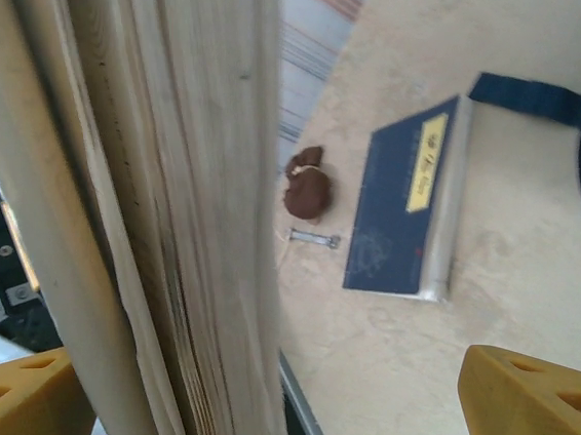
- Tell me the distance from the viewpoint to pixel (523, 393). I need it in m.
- Approximately 0.072 m
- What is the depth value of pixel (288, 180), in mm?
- Approximately 562 mm
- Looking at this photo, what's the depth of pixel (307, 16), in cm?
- Approximately 62.7 cm
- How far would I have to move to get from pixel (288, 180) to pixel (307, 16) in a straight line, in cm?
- Approximately 26.9 cm
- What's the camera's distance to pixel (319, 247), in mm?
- Approximately 510 mm
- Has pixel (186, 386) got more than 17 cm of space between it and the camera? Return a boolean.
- False
